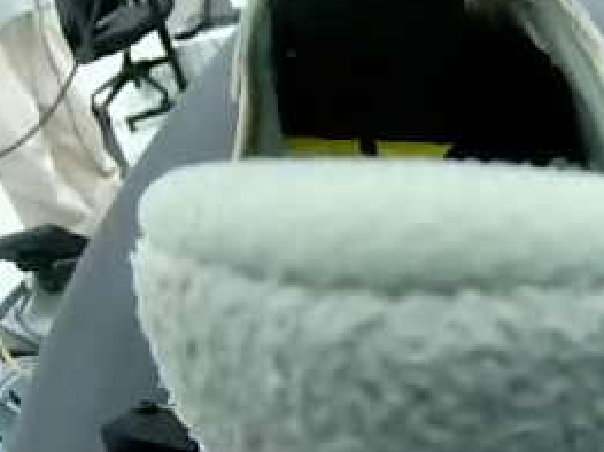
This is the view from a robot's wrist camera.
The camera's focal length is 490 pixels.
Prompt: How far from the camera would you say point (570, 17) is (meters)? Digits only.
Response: 0.083

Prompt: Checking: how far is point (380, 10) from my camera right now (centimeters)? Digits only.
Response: 10.1

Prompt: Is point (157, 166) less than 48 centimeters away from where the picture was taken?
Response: Yes.

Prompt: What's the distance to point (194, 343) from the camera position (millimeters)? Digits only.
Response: 49

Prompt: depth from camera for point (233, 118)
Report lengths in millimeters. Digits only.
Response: 279

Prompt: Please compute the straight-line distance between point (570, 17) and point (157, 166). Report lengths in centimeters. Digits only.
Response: 22.9

